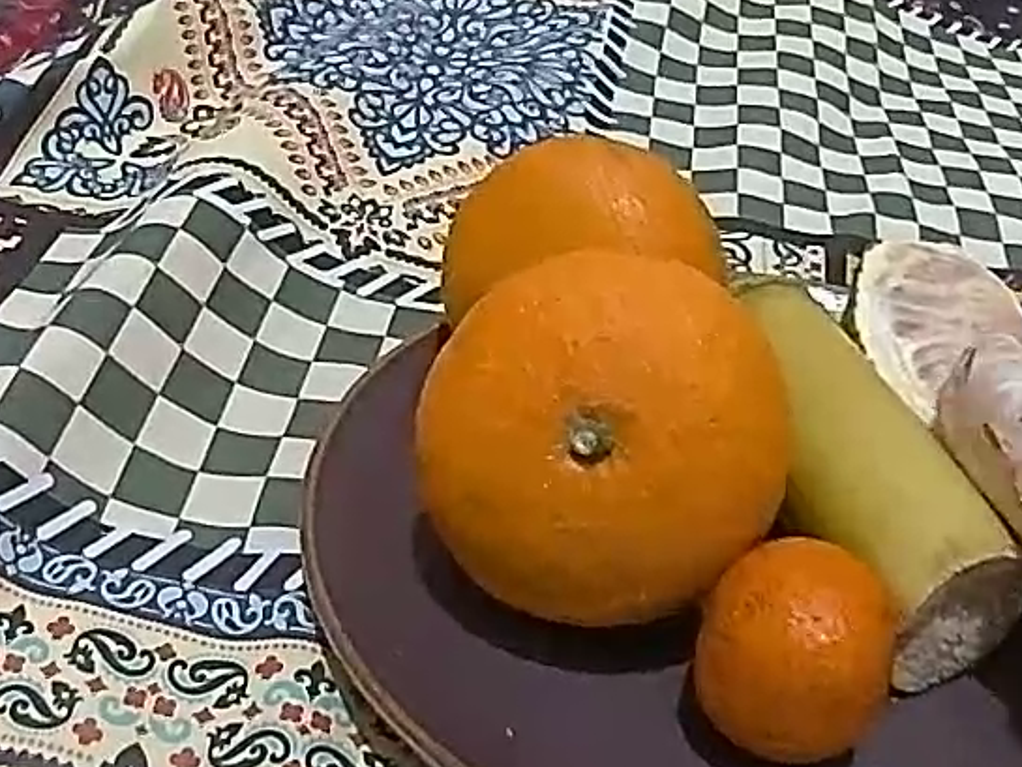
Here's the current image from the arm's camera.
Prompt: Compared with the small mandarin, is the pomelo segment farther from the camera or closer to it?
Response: farther

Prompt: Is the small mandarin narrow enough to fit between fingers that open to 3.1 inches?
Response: Yes

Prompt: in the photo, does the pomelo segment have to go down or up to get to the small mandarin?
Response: down

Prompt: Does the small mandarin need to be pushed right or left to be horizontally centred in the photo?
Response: left

